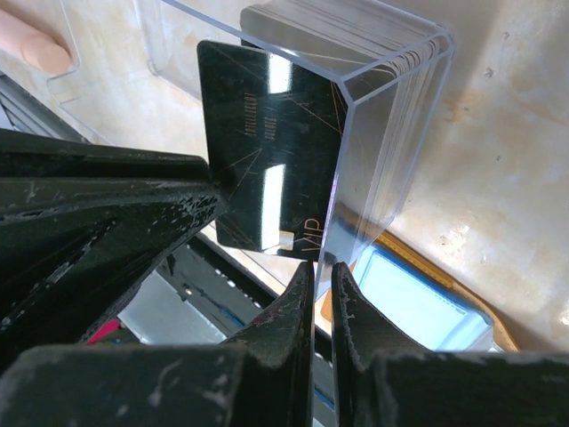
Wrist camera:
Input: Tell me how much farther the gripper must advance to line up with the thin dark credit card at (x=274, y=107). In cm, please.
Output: Still 1.6cm.
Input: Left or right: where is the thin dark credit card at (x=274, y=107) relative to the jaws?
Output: Confirmed: left.
